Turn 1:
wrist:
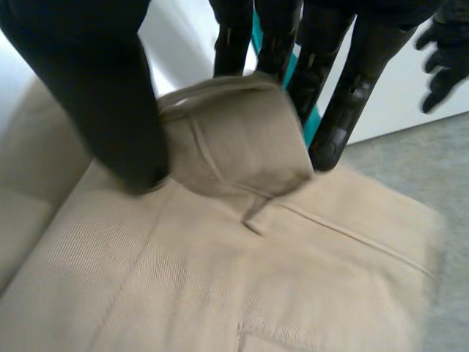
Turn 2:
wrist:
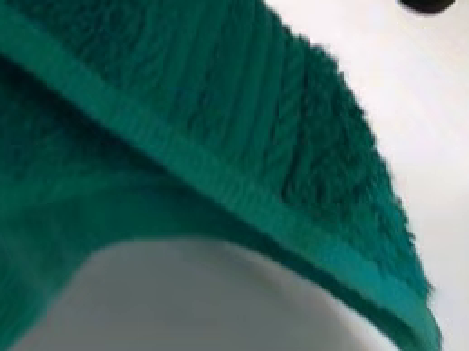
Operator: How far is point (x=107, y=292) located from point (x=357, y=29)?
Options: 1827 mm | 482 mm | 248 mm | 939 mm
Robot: 248 mm
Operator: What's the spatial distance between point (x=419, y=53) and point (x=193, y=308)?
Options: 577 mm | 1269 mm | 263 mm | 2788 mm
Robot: 263 mm
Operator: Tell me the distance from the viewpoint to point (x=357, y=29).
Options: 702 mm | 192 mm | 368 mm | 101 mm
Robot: 368 mm
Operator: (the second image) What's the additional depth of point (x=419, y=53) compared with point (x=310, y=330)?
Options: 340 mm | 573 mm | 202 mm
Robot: 202 mm
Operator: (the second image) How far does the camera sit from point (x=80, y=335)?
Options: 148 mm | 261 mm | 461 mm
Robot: 148 mm
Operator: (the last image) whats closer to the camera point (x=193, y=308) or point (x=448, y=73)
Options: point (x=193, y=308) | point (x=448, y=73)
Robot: point (x=193, y=308)
